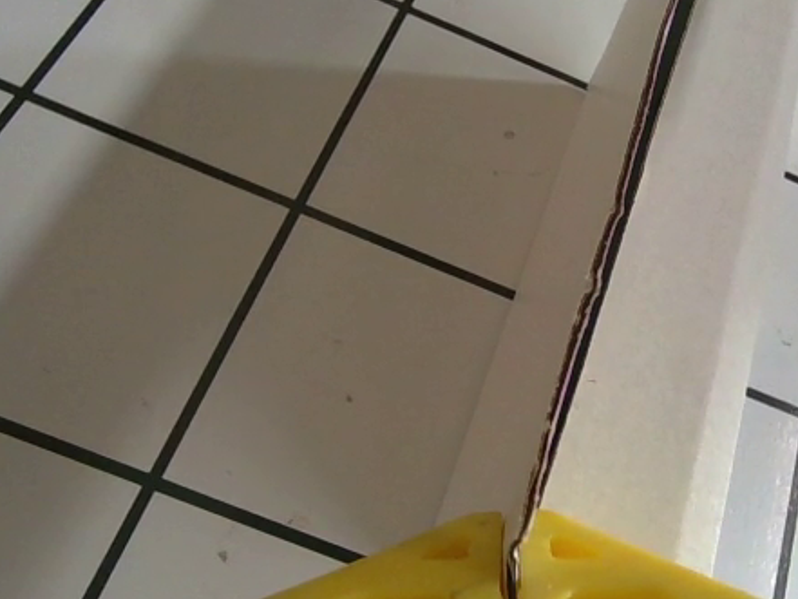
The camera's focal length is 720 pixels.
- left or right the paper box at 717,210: right
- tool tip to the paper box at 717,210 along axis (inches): 1.7
